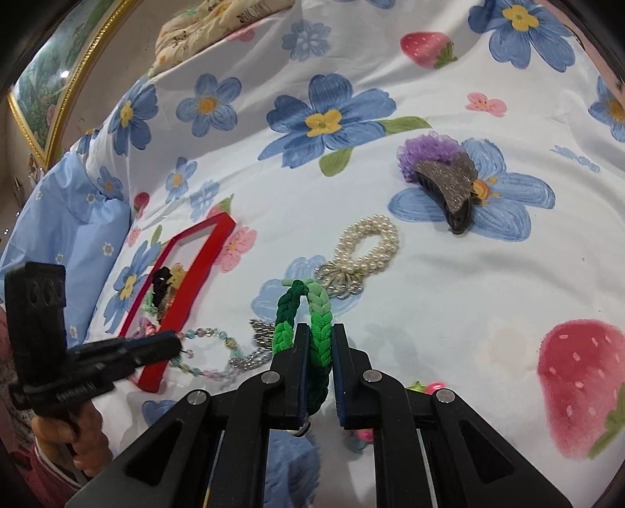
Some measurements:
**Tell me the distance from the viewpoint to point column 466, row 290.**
15.0 cm

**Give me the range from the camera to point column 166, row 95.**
40.3 cm

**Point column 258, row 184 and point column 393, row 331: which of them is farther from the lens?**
Point column 258, row 184

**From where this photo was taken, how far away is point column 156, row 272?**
39.6 cm

